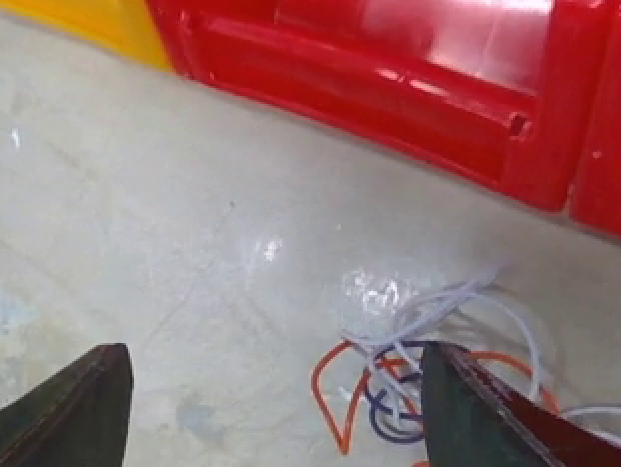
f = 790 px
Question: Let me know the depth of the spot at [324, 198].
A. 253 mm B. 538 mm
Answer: A.

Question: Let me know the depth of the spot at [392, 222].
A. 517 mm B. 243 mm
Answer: B.

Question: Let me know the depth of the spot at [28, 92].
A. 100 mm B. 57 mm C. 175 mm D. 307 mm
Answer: D.

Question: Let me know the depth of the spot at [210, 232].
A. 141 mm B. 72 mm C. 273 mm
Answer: C.

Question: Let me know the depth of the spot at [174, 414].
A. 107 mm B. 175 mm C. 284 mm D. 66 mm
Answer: C.

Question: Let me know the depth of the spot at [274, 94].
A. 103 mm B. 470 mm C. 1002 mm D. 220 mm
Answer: D.

